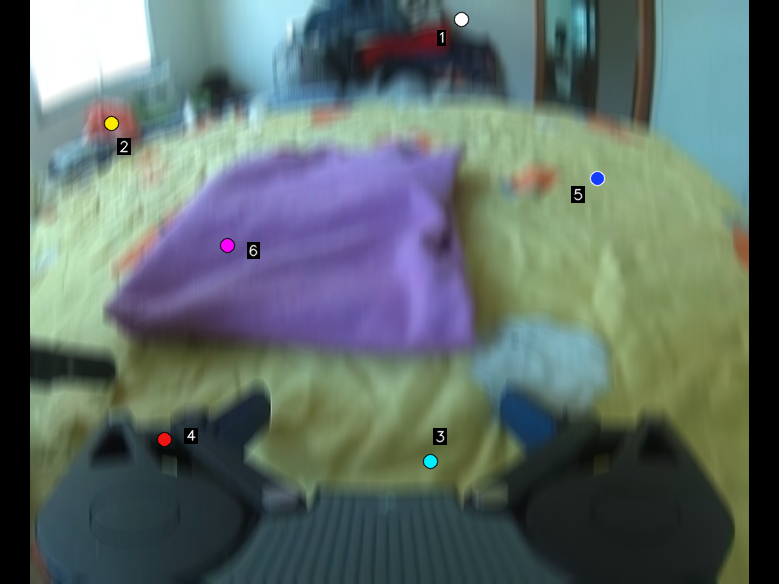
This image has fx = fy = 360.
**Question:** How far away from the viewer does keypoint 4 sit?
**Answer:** 73 millimetres

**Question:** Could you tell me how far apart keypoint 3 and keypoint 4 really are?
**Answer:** 98 millimetres

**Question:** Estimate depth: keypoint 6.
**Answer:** 243 millimetres

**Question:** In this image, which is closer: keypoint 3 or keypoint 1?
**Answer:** keypoint 3

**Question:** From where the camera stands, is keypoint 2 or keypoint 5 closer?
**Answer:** keypoint 5

